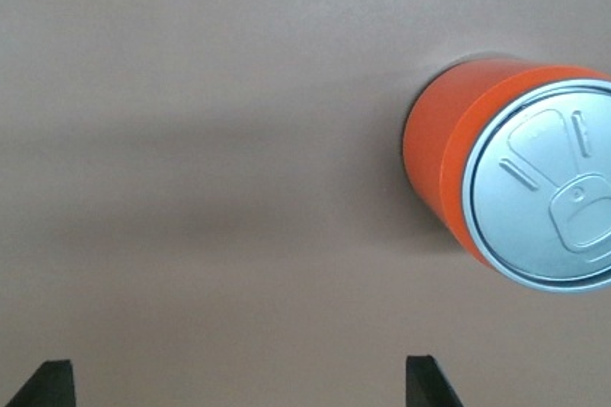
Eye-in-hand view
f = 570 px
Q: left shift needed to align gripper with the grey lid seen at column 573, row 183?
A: no
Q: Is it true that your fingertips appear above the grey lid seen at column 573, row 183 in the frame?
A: No.
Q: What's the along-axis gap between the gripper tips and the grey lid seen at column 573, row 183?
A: 0.256 metres or so.
